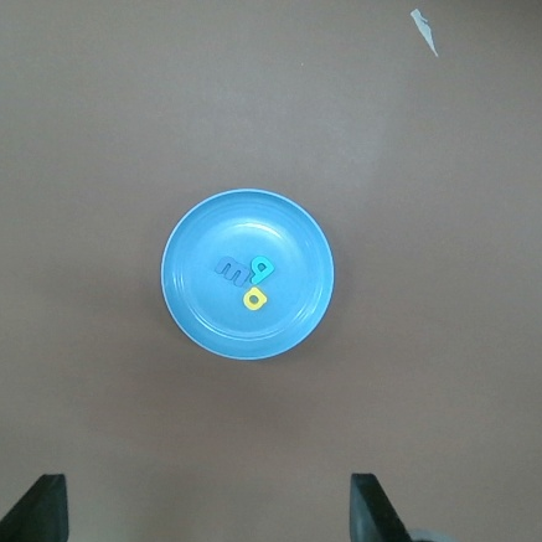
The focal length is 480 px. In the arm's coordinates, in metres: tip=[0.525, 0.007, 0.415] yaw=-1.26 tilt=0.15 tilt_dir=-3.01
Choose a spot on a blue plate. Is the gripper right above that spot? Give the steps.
Blue plate: at (246, 259)
Where the gripper would land: (240, 273)
Error right in the image ≈ 0.007 m
Error up in the image ≈ 0.016 m
Image right, in the arm's axes = (cos(yaw), sin(yaw)) = (cos(-1.26), sin(-1.26)) = (0.306, -0.952)
Image up, in the arm's axes = (-sin(yaw), cos(yaw)) = (0.952, 0.306)
Move = error right × image right + error up × image up = 0.007 × (0.306, -0.952) + 0.016 × (0.952, 0.306) = (0.017, -0.002) m
Target = tip + move = (0.525, 0.007) + (0.017, -0.002) = (0.542, 0.005) m
Length of the move = √(0.017² + (-0.002)²) = 0.017 m
Lined up (within 0.02 m)? 0.017 < 0.02, so yes
